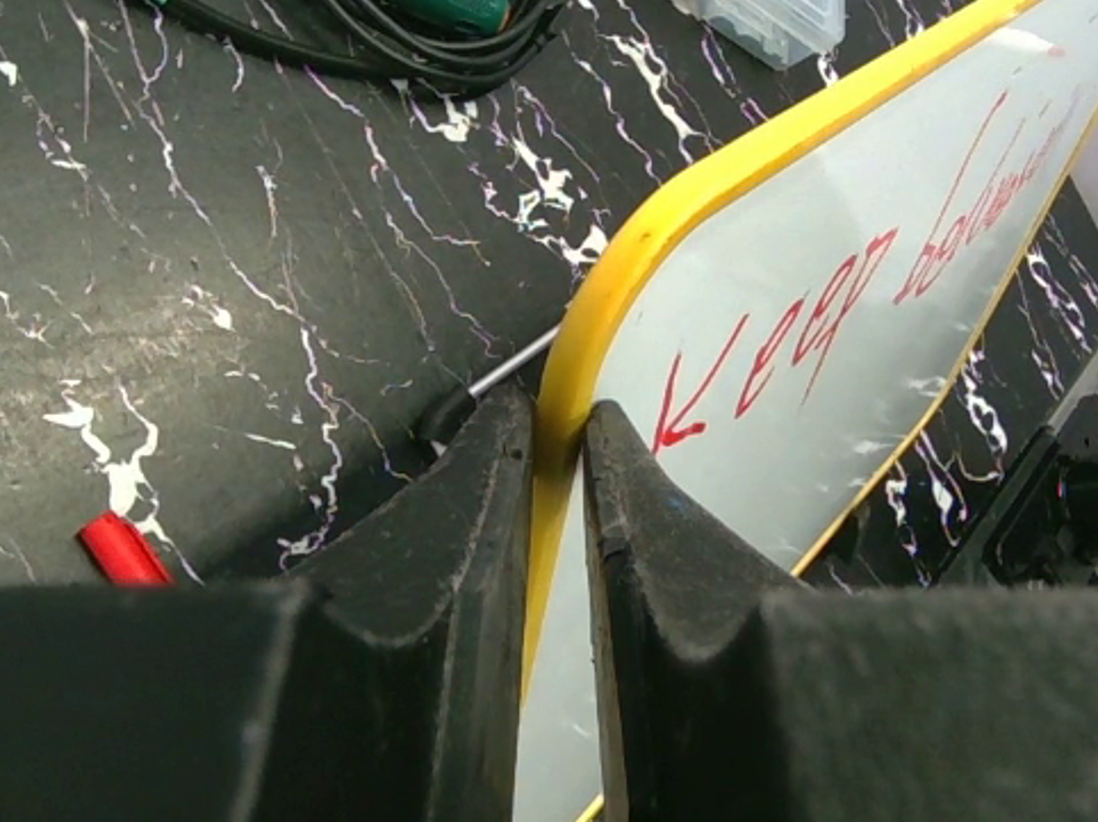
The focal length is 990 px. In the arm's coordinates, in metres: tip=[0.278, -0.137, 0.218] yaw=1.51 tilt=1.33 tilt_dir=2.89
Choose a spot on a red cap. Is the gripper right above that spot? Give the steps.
Red cap: at (115, 543)
Where the gripper would land: (554, 409)
Error right in the image ≈ -0.014 m
Error up in the image ≈ 0.001 m
Image right, in the arm's axes = (cos(yaw), sin(yaw)) = (cos(1.51), sin(1.51)) = (0.061, 0.998)
Image up, in the arm's axes = (-sin(yaw), cos(yaw)) = (-0.998, 0.061)
Move = error right × image right + error up × image up = -0.014 × (0.061, 0.998) + 0.001 × (-0.998, 0.061) = (-0.002, -0.014) m
Target = tip + move = (0.278, -0.137) + (-0.002, -0.014) = (0.276, -0.151) m
Length of the move = √((-0.002)² + (-0.014)²) = 0.014 m
Lined up (within 0.02 m)? 0.014 < 0.02, so yes
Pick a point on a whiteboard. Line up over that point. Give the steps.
Whiteboard: at (791, 288)
Where the gripper would land: (554, 409)
Error right in the image ≈ 0.054 m
Error up in the image ≈ 0.032 m
Image right, in the arm's axes = (cos(yaw), sin(yaw)) = (cos(1.51), sin(1.51)) = (0.061, 0.998)
Image up, in the arm's axes = (-sin(yaw), cos(yaw)) = (-0.998, 0.061)
Move = error right × image right + error up × image up = 0.054 × (0.061, 0.998) + 0.032 × (-0.998, 0.061) = (-0.029, 0.056) m
Target = tip + move = (0.278, -0.137) + (-0.029, 0.056) = (0.249, -0.081) m
Length of the move = √((-0.029)² + 0.056²) = 0.063 m
Already lined up (within 0.02 m)? 0.063 ≥ 0.02, so no
